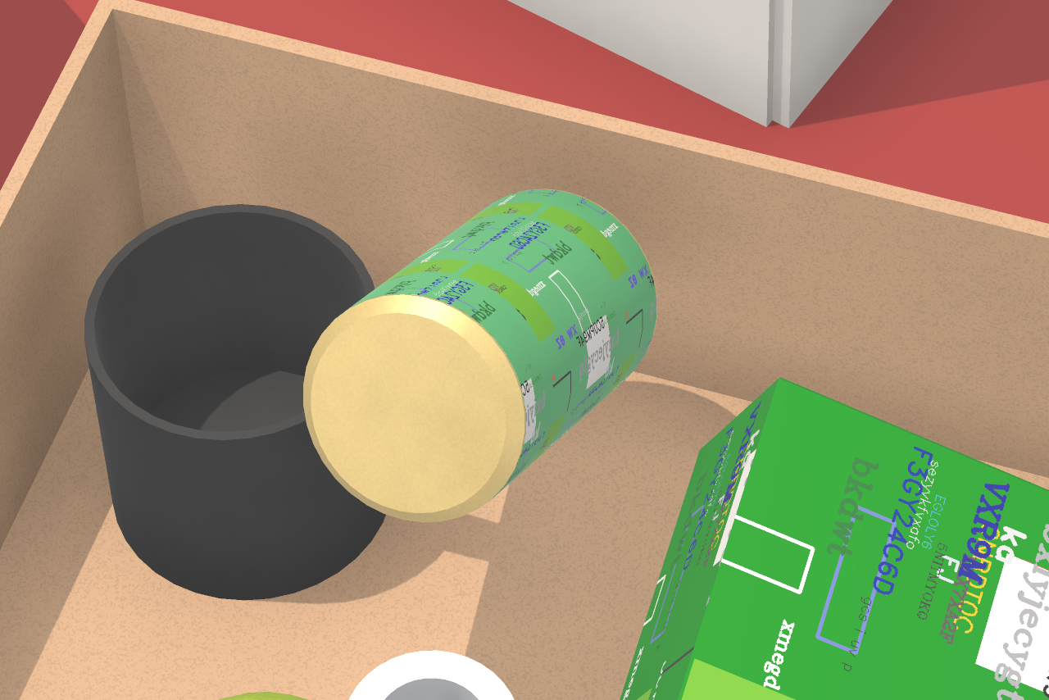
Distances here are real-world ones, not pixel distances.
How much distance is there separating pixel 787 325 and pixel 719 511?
152 mm

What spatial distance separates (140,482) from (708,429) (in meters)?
0.184

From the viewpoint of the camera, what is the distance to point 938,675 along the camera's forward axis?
1267 millimetres

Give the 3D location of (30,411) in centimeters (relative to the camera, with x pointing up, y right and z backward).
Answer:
(-1.9, -15.1, -143.3)

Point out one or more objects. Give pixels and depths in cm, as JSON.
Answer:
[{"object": "mug", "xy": [224, 363], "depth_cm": 146.7}]

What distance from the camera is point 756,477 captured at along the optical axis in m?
1.270

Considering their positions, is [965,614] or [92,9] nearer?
[965,614]

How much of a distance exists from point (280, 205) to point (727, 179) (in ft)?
0.528

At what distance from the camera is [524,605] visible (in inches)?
55.91

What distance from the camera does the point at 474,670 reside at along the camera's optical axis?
1.293m

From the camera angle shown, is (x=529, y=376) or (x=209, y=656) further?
(x=209, y=656)

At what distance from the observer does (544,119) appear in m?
1.385

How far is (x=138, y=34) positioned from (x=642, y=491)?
20.9cm

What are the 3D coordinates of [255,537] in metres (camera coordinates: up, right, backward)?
(-0.056, -0.080, -1.398)

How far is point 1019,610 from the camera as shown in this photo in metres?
1.280

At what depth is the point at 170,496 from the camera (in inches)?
54.65

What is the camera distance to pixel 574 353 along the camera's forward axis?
1.318 metres

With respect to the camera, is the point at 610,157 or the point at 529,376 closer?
the point at 529,376
